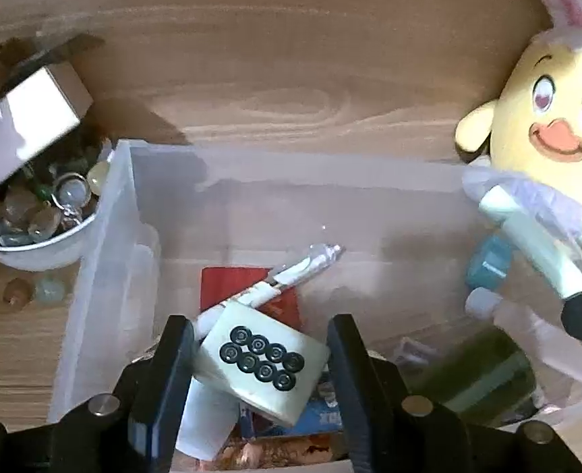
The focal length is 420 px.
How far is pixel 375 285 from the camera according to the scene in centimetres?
25.9

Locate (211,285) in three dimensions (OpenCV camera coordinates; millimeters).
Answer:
(-45, 28, 232)

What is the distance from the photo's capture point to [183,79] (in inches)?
9.85

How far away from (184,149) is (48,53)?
0.289 ft

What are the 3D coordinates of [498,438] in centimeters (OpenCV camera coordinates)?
(4.5, 4.3, 7.3)

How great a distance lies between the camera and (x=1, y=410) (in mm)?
160

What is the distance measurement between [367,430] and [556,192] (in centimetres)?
23.7

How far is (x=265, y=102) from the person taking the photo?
282mm

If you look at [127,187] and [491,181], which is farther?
[491,181]

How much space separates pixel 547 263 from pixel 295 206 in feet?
0.467

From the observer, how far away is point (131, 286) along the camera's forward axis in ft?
0.671

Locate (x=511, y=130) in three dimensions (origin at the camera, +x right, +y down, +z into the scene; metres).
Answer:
(0.172, -0.080, 0.282)

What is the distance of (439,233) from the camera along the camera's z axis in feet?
0.905

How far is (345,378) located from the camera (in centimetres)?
9.6

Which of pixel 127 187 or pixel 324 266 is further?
pixel 324 266

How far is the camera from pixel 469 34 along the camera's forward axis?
28.2cm

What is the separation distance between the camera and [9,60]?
0.511ft

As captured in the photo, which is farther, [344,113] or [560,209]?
[344,113]

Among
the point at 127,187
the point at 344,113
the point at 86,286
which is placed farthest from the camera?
the point at 344,113

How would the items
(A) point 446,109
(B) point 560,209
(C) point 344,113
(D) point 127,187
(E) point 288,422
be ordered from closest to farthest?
1. (E) point 288,422
2. (D) point 127,187
3. (B) point 560,209
4. (C) point 344,113
5. (A) point 446,109

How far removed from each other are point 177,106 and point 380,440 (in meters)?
0.247

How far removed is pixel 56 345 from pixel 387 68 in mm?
290

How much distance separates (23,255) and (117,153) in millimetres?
72
